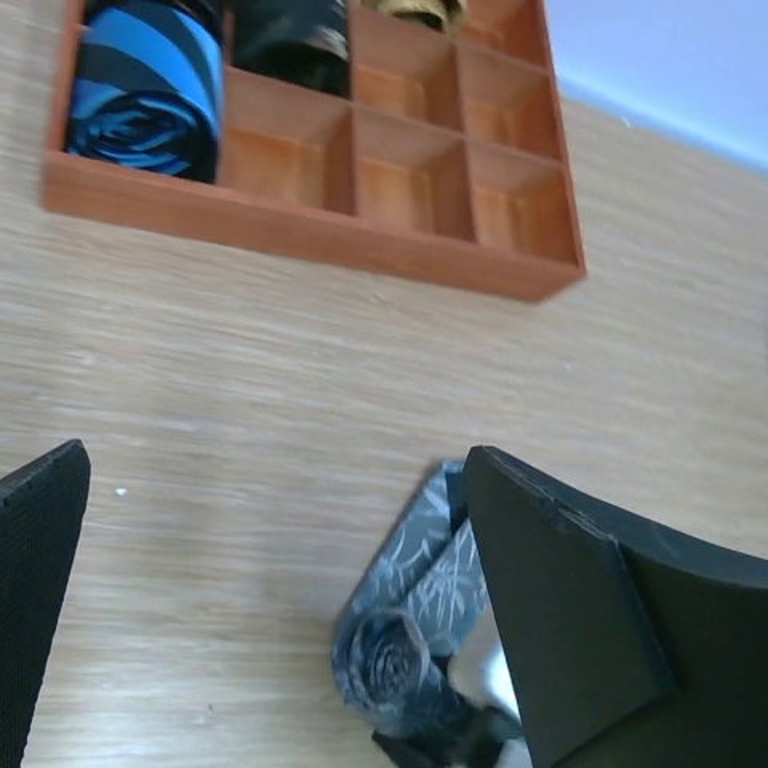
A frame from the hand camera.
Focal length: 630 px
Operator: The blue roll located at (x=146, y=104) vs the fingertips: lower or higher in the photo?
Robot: higher
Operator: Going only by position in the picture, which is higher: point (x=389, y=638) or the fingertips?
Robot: the fingertips
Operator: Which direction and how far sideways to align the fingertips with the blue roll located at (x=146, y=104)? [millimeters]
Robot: left by 69 mm
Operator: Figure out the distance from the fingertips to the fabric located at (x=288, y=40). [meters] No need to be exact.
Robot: approximately 0.29 m
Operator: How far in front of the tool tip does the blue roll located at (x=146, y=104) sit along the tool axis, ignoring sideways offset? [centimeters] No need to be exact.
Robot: approximately 23 cm
